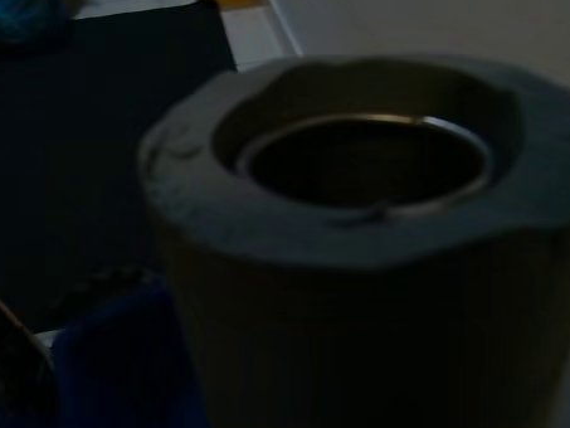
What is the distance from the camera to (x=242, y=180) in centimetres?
6.9

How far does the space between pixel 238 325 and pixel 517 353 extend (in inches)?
1.68

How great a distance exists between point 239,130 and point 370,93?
0.025 meters

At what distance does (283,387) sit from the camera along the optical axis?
2.63 inches

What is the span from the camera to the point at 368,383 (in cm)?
6.4

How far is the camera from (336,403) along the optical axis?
66 mm

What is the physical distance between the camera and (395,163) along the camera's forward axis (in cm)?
9.1

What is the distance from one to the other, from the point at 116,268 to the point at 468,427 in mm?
976

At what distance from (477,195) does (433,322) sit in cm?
1.7

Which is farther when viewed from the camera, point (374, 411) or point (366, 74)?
point (366, 74)

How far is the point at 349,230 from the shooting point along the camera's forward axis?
5.8cm

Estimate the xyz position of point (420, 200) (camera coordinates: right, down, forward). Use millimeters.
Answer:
(25, -2, 92)

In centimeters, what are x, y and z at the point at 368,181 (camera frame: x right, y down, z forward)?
(1.5, -0.6, 9.4)

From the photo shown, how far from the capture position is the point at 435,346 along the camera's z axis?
0.201ft

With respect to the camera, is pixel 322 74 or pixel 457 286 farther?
pixel 322 74

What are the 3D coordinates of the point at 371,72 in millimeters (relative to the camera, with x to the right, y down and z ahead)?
(15, -24, 90)

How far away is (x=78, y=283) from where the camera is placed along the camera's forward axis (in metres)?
0.957

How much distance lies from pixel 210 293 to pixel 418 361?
27mm

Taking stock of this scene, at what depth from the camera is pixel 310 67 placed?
0.090 metres

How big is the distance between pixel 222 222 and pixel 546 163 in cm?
4.2
